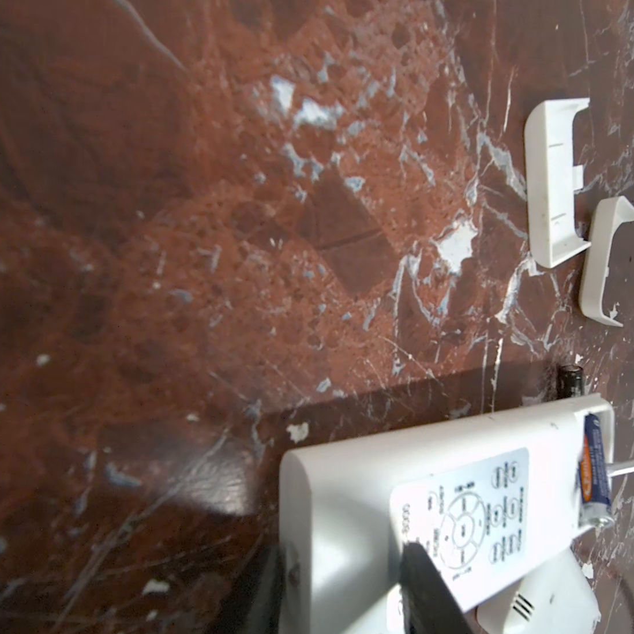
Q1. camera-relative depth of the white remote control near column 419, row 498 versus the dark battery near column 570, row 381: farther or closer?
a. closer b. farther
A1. a.

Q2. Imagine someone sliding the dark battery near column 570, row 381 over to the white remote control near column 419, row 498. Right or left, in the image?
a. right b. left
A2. b.

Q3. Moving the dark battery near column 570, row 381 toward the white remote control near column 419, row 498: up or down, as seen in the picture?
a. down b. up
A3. a.

